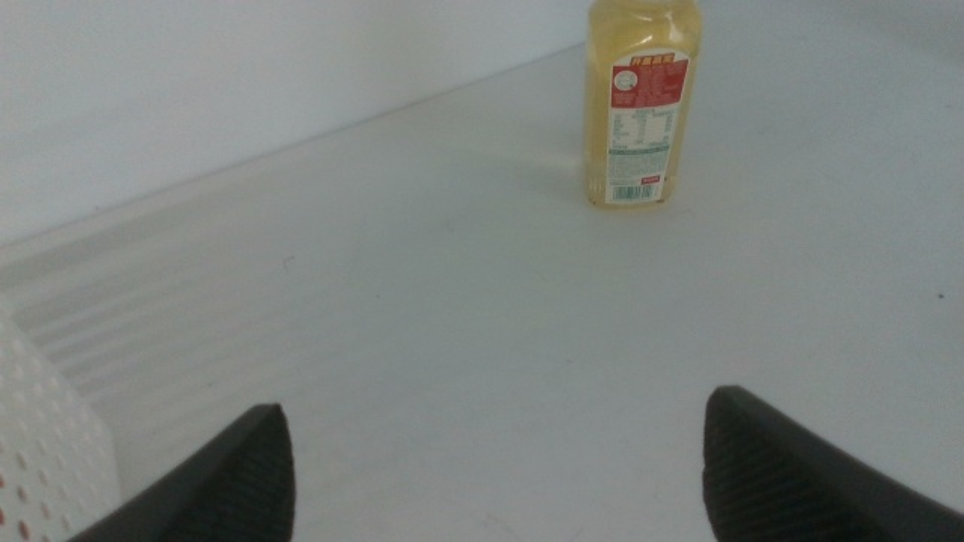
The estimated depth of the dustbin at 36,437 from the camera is 30 cm.
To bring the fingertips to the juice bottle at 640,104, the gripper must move 9 cm to the right, 2 cm up and 29 cm forward.
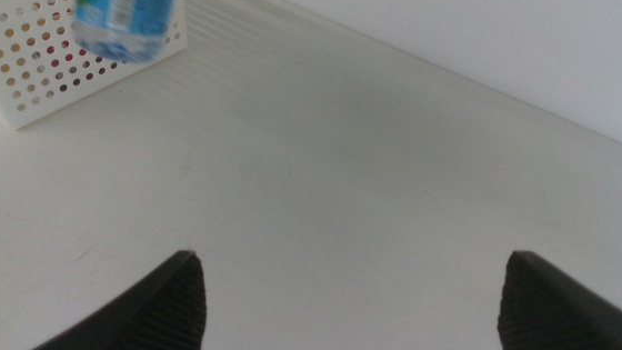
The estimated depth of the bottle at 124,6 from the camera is 34 cm.
